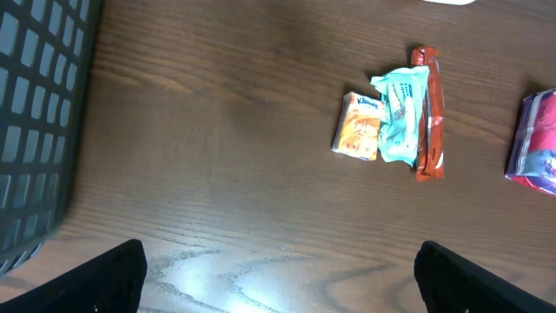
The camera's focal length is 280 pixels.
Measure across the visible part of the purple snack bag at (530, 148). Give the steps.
Actual span ≈ 12.4 cm
Opposite edges: (530, 96), (530, 187)
Apparent span = 187 − 96 = 91 px
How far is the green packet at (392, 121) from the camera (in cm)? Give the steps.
Actual span ≈ 11.4 cm
Opposite edges: (387, 161), (401, 68)
Apparent span = √((401 − 387)² + (161 − 68)²) = 94 px
Distance = focal length × actual span ÷ apparent span = 280 × 11.4 ÷ 94 = 34.0 cm
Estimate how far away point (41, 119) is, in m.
0.253
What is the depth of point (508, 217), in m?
0.391
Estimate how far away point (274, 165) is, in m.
0.350
